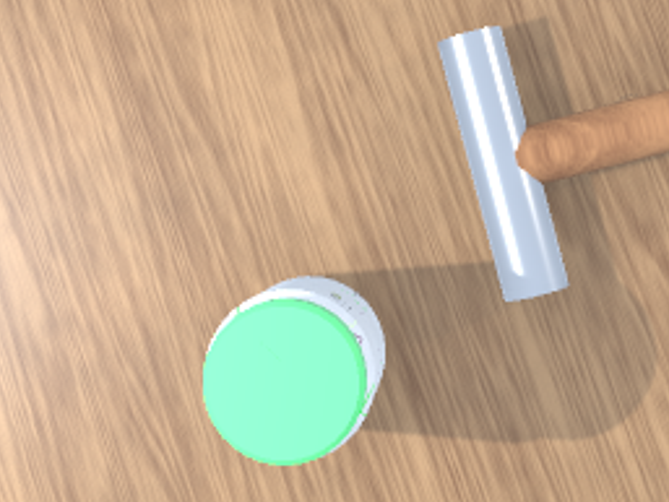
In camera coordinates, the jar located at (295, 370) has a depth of fifty-one centimetres.
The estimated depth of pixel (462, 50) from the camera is fifty-seven centimetres.
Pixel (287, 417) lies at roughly fifty-one centimetres from the camera.
